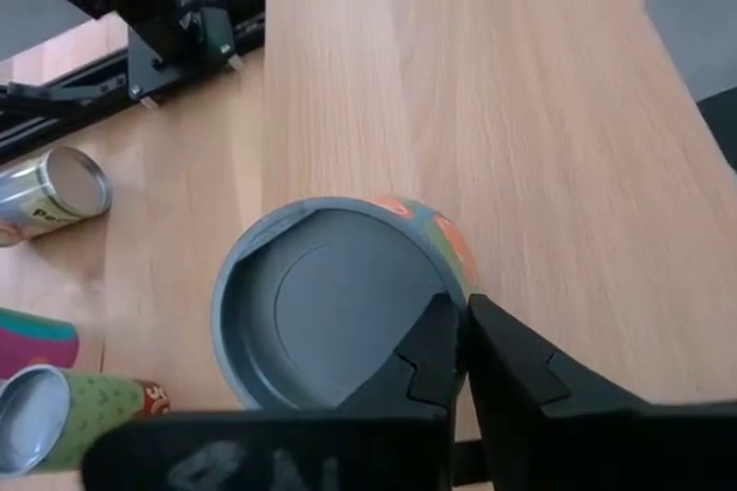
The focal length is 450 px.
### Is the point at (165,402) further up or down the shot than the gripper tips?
down

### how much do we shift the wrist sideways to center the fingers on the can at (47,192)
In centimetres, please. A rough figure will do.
left: 34 centimetres

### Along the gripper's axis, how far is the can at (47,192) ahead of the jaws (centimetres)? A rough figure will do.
28 centimetres

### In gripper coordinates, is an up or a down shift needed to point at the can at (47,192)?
down

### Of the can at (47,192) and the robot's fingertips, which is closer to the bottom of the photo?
the robot's fingertips

